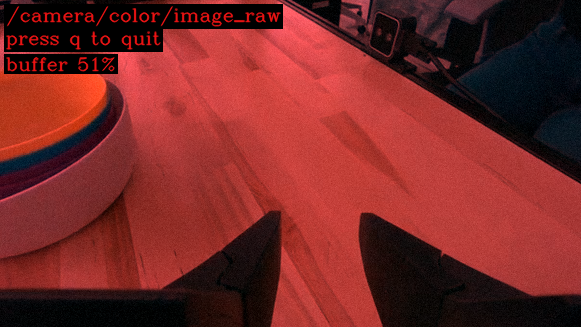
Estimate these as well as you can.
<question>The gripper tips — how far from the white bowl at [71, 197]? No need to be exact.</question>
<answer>16 cm.</answer>
